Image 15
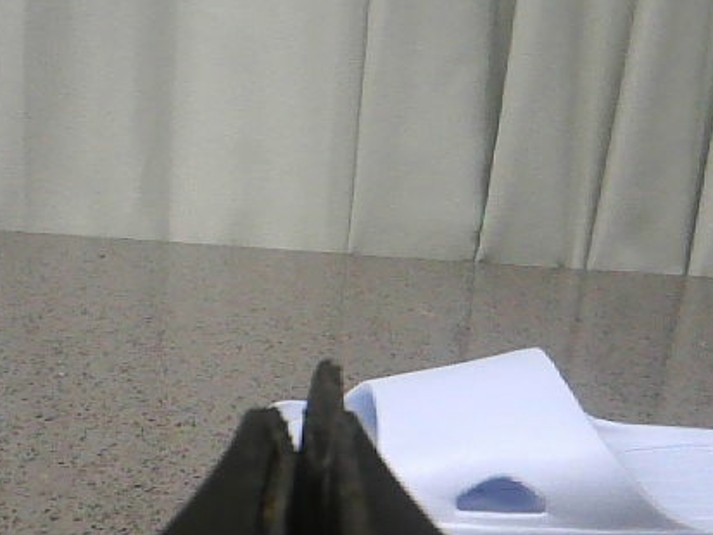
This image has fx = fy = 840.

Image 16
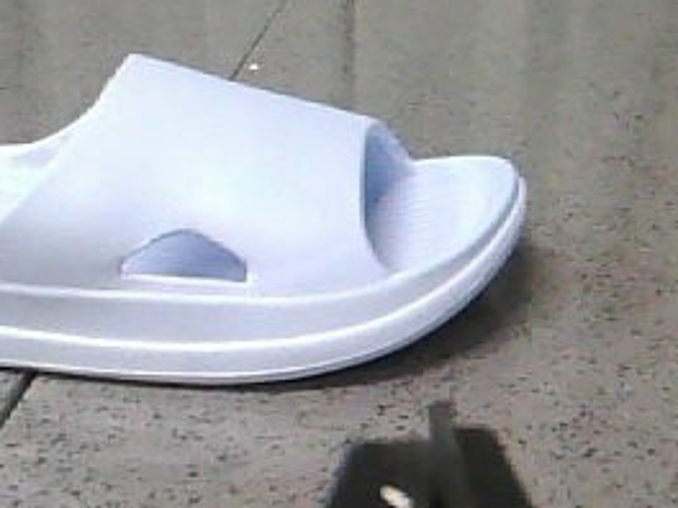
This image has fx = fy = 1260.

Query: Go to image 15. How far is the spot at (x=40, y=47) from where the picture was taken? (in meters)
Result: I'd say 0.700m.
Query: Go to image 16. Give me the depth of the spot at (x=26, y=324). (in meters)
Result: Roughly 0.320m from the viewpoint.
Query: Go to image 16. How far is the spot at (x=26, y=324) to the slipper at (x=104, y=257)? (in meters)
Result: That's roughly 0.026m.
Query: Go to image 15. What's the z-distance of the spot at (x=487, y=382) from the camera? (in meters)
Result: Close to 0.342m.
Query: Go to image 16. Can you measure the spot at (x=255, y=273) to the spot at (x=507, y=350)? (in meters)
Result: Roughly 0.072m in a straight line.
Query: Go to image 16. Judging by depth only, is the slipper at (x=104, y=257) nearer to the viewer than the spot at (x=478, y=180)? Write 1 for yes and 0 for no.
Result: 1
